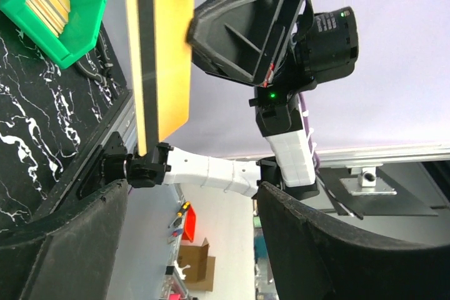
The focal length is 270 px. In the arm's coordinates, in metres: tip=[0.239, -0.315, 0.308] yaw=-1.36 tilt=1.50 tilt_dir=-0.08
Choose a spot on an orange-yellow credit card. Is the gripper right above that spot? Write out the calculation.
Orange-yellow credit card: pixel (160, 18)
Going straight down, the gripper lands: left of the picture
Gap right in the picture ≈ -0.049 m (measured in the arm's xy plane; from this camera angle, the point appears right of the landing spot)
Gap up in the picture ≈ 0.071 m
Picture right, in the arm's axes = (cos(yaw), sin(yaw)) = (cos(-1.36), sin(-1.36)) = (0.209, -0.978)
Picture up, in the arm's axes = (-sin(yaw), cos(yaw)) = (0.978, 0.209)
Move = gap right × picture right + gap up × picture up = -0.049 × (0.209, -0.978) + 0.071 × (0.978, 0.209) = (0.059, 0.063) m
Target = tip + move = (0.239, -0.315) + (0.059, 0.063) = (0.298, -0.252) m
Distance to move = √(0.059² + 0.063²) = 0.086 m
Lined up (within 0.02 m)? 0.086 ≥ 0.02, so no
